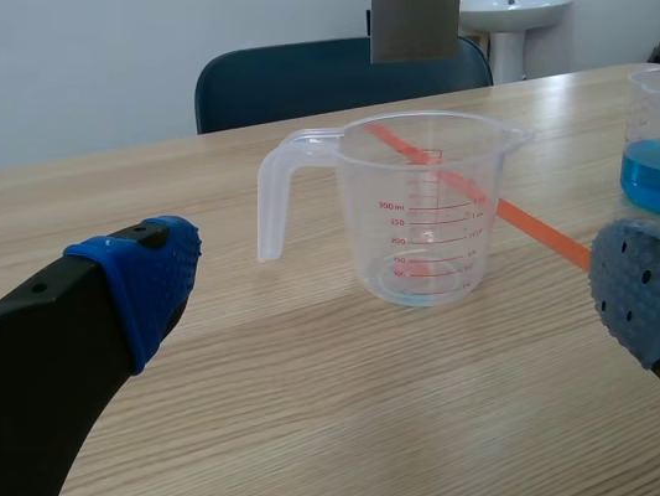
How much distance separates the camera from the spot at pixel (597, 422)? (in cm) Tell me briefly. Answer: 19cm.
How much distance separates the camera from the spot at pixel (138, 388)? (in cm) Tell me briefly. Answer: 23cm.
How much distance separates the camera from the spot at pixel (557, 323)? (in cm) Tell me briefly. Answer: 24cm.
